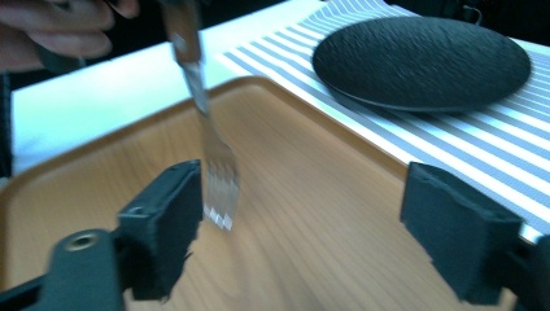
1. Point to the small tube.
This image doesn't seem to have a small tube in it.
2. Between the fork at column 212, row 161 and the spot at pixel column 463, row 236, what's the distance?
20.1 cm
